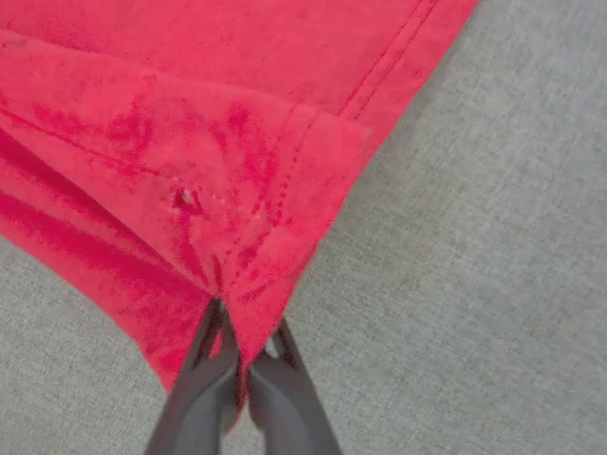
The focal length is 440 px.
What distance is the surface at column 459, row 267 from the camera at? 6.7 in
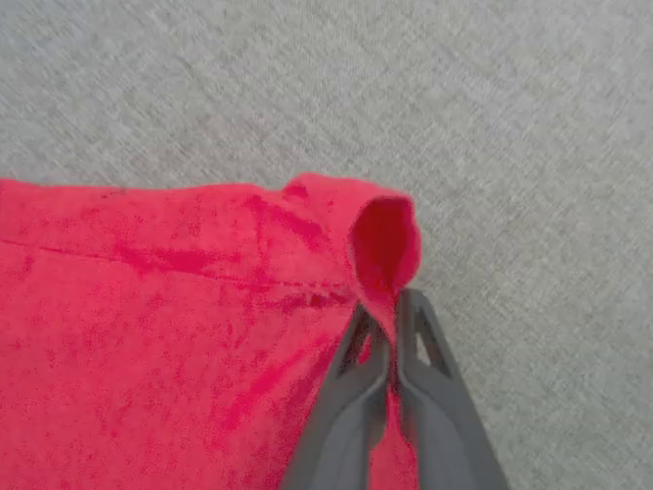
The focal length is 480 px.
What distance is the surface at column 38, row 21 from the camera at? 6.1 in
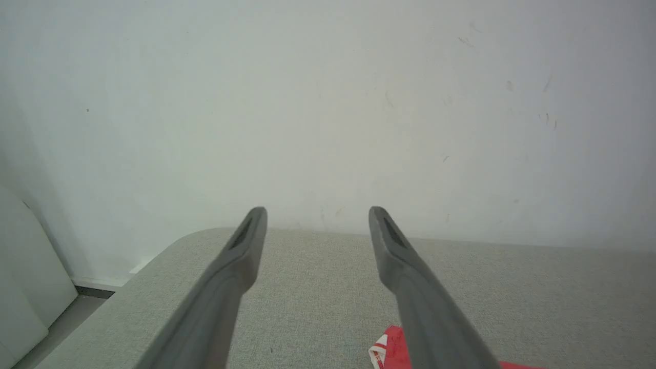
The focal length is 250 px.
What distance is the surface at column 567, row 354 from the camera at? 8.5 in
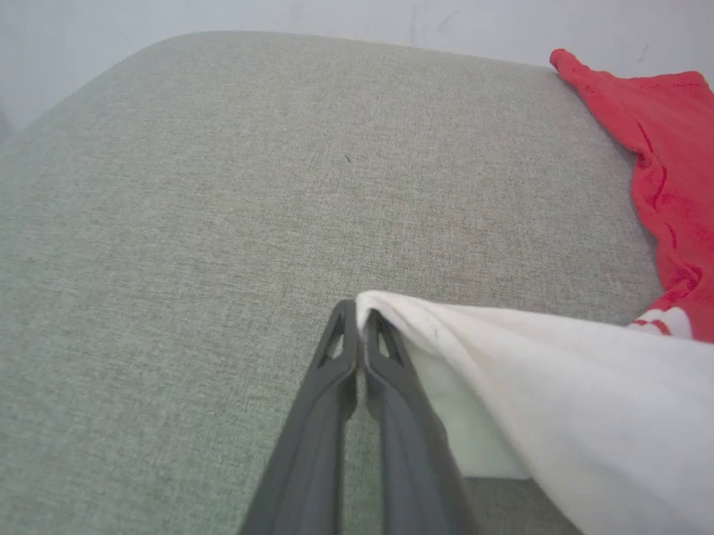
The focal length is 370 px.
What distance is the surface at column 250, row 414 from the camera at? 4.5 in
